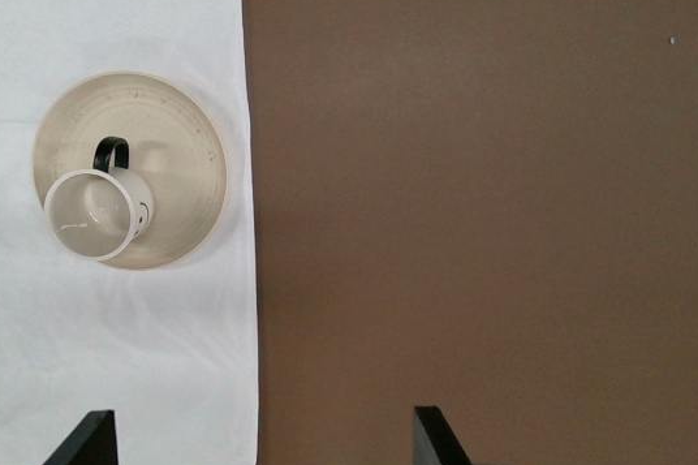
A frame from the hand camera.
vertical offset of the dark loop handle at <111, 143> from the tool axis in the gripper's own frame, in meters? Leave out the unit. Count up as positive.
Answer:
0.11
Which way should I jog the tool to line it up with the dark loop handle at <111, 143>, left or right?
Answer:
left
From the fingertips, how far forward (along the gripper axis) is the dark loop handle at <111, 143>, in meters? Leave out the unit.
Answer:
0.38
